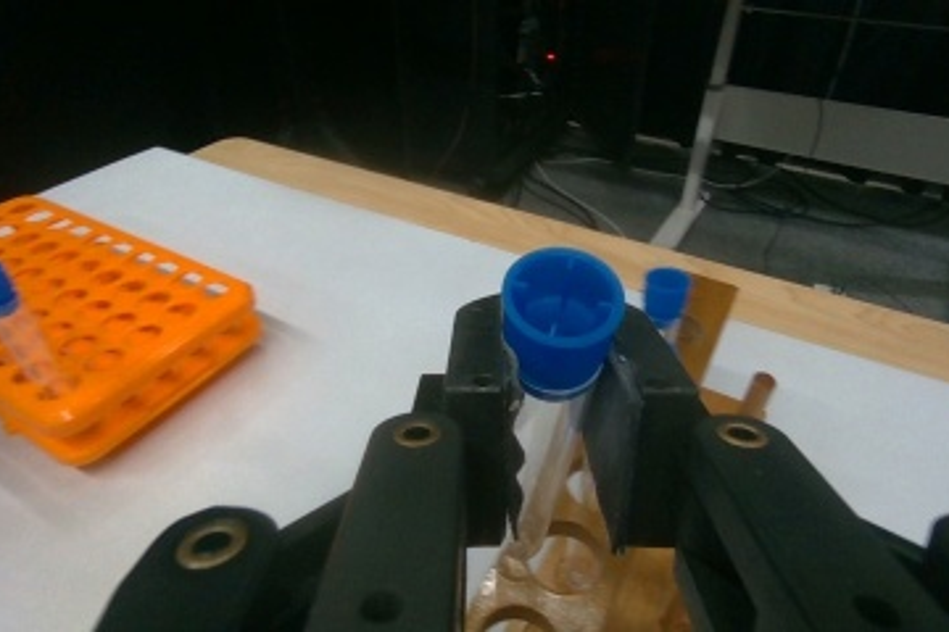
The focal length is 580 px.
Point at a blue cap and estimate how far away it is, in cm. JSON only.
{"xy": [562, 288], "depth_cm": 9.2}
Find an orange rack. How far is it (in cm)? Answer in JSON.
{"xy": [146, 319], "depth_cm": 31.2}
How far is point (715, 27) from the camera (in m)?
1.841
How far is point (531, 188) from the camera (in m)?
1.917
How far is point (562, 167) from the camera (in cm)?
203.0
